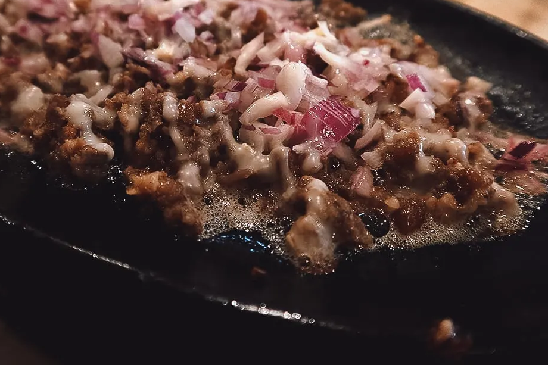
Q: I need to know if the spot at <15, 56> is closer than 0.2 meters to the camera.
A: No.
Q: What distance is there between the spot at <15, 56> and the spot at <93, 296>? I need it in m. Reply in plain English.
A: Just about 0.110 meters.
Q: What's the z-distance of the spot at <84, 153> from the camera? I need it in m. Reply in plain English.
A: Estimated at 0.189 meters.
Q: What depth does the camera see the chopped red onion seen at <330, 120> at? I need it in m. Reply in plain English.
A: Looks like 0.197 meters.
Q: How far apart are the spot at <169, 76> and the chopped red onion seen at <330, 120> in real space, point to point? I need it in m. Reply in plain English.
A: That's roughly 0.050 meters.
Q: Estimate depth: the spot at <93, 296>. I need it in m. Reply in plain English.
A: 0.160 meters.
Q: How far away does the spot at <169, 76> sit from the point where this was shot? I need it in m. Reply in plain English.
A: 0.212 meters from the camera.
